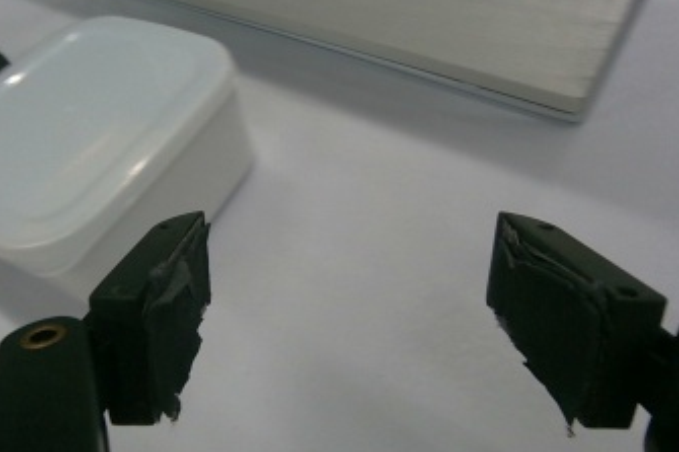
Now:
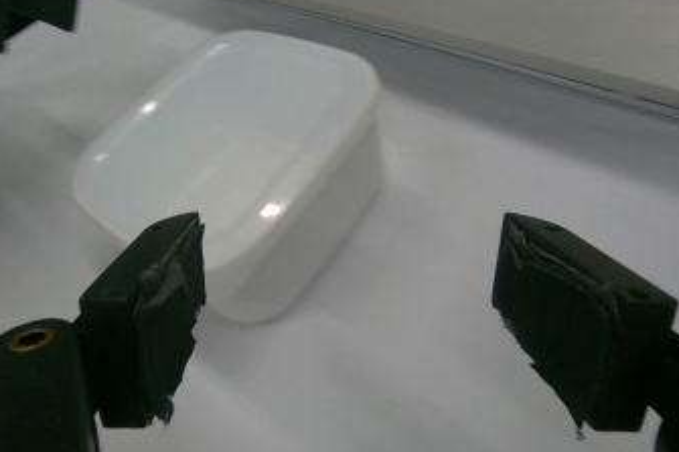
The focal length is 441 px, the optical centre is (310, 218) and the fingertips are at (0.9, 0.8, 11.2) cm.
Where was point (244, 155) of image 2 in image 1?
[95, 132]
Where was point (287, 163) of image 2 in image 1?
[136, 139]
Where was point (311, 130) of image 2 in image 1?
[163, 107]
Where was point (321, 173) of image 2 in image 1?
[171, 147]
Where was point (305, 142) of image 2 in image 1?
[155, 120]
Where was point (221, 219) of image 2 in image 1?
[66, 194]
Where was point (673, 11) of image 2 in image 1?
[505, 13]
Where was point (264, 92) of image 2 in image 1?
[121, 73]
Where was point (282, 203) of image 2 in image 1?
[130, 175]
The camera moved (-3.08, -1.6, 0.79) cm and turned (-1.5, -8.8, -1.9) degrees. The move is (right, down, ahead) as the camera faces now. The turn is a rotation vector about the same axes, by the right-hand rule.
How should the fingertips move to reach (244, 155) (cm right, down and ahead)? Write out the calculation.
In image 1: (95, 132)
Lens distortion: small
Corrected for the turn = (95, 132) rotated by (1.5, 8.8, 1.9) degrees = (176, 120)
Parallax in x = 176 − 244 = -68 px
Pixels from centre = 176 − 310 = -134 px
Depth = (focal length × move right − pixels from centre × move ahead) ÷ parallax = (441 × (-3.08) − (-134) × 0.79) ÷ (-68) = (-1358.28 − (-105.86)) ÷ (-68) = -1252.42 ÷ (-68) = 18.4 cm
Right of the camera = (x − centre x) × depth ÷ focal length = (244 − 310) × 18.4 ÷ 441 = -2.8 cm
Down from the camera = (y − centre y) × depth ÷ focal length = (155 − 218) × 18.4 ÷ 441 = -2.6 cm
From the fingertips = (right, down, depth) − fingertips = (-2.8, -2.6, 18.4) − (0.9, 0.8, 11.2) = (-3.7, -3.4, 7.2) cm
Would closing now pinch that exact spot? no
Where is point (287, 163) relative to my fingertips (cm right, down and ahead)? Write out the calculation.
In image 1: (136, 139)
Lens distortion: small
Corrected for the turn = (136, 139) rotated by (1.5, 8.8, 1.9) degrees = (212, 127)
Parallax in x = 212 − 287 = -75 px
Pixels from centre = 212 − 310 = -98 px
Depth = (focal length × move right − pixels from centre × move ahead) ÷ parallax = (441 × (-3.08) − (-98) × 0.79) ÷ (-75) = (-1358.28 − (-77.42)) ÷ (-75) = -1280.86 ÷ (-75) = 17.1 cm
Right of the camera = (x − centre x) × depth ÷ focal length = (287 − 310) × 17.1 ÷ 441 = -0.9 cm
Down from the camera = (y − centre y) × depth ÷ focal length = (163 − 218) × 17.1 ÷ 441 = -2.1 cm
From the fingertips = (right, down, depth) − fingertips = (-0.9, -2.1, 17.1) − (0.9, 0.8, 11.2) = (-1.8, -2.9, 5.9) cm
Would closing now pinch that exact spot? no
